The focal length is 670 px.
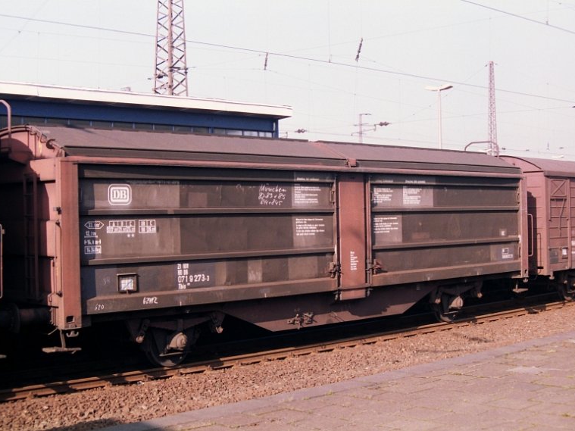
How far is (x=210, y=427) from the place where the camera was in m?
6.03

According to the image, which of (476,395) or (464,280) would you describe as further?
(464,280)

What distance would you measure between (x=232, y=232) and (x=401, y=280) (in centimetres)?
344

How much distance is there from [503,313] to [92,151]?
953 centimetres

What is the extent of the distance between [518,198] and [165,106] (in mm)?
14060

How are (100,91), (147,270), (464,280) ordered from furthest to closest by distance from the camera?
(100,91) → (464,280) → (147,270)

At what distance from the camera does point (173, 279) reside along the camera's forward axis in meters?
8.64

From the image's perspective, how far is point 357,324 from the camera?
1276 cm

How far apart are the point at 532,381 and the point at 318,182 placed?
165 inches

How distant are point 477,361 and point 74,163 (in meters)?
5.61

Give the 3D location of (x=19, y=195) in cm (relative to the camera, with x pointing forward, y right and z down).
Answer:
(851, -340, -25)

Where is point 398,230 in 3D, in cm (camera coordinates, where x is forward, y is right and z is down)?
(1132, 187, 25)

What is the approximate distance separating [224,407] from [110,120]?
1816 centimetres

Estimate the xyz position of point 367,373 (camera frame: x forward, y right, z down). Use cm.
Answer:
(887, 106, 208)

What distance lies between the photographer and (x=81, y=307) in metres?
7.81

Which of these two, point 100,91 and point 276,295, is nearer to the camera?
point 276,295

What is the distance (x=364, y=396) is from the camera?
709 centimetres

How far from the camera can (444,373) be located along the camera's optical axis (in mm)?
8051

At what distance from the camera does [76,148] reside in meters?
7.84

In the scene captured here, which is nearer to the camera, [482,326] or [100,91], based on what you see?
[482,326]

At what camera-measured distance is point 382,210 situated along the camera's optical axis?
36.3 ft

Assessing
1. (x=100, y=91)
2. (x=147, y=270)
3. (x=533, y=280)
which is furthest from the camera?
(x=100, y=91)

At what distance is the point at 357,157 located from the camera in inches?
426
